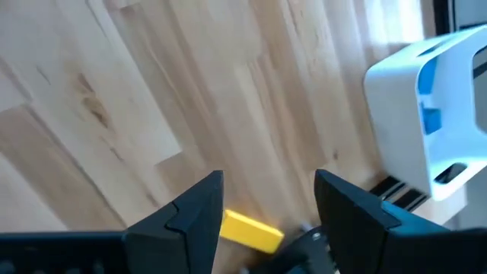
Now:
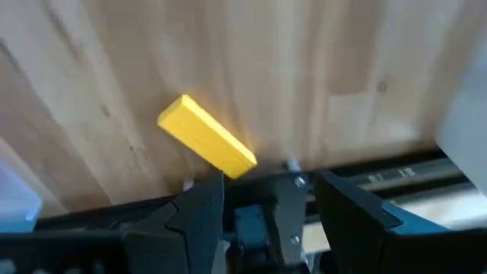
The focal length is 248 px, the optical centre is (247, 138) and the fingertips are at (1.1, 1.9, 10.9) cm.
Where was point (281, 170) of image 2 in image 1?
[300, 233]
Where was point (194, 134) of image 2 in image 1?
[239, 231]
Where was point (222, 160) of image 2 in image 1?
[260, 242]
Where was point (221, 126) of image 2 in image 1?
[252, 220]
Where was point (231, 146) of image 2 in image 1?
[262, 230]
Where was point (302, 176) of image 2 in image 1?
[315, 231]
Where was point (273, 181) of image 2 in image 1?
[298, 244]
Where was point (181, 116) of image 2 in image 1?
[228, 223]
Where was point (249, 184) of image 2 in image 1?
[284, 253]
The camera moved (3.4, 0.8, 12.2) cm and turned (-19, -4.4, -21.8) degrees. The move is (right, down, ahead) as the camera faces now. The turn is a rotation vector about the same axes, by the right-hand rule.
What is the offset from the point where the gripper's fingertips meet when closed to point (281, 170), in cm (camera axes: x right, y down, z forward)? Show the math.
Same point in image 1: (300, 233)
Lens distortion: small, but the parallax is too slight for a reliable depth
Estimated depth ≈ 25.7 cm
Right of the camera = (x - centre x) * depth / focal length = (281 - 247) * 25.7 / 248 = 3.5 cm
Down from the camera = (y - centre y) * depth / focal length = (170 - 138) * 25.7 / 248 = 3.3 cm
From the fingertips = (right, down, depth) - fingertips = (3.5, 3.3, 25.7) - (1.1, 1.9, 10.9) = (2.4, 1.4, 14.8) cm
Between the fingers? no
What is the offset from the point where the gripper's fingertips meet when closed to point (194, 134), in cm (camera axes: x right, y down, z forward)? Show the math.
Same point in image 1: (239, 231)
Lens distortion: small
With the camera's turn undone = (239, 231) rotated by (19, 4.4, 21.8) degrees = (241, 141)
Disparity in x = 241 - 194 = 47 px
Pixels from centre = 241 - 247 = -6 px
Depth = (focal length * move right - pixels from centre * move ahead) / disparity = (248 * 3.4 - (-6) * 12.2) / 47 = (843.2 - (-73.2)) / 47 = 916.4 / 47 = 19.5 cm
Right of the camera = (x - centre x) * depth / focal length = (194 - 247) * 19.5 / 248 = -4.2 cm
Down from the camera = (y - centre y) * depth / focal length = (134 - 138) * 19.5 / 248 = -0.3 cm
From the fingertips = (right, down, depth) - fingertips = (-4.2, -0.3, 19.5) - (1.1, 1.9, 10.9) = (-5.3, -2.2, 8.6) cm
Between the fingers? no
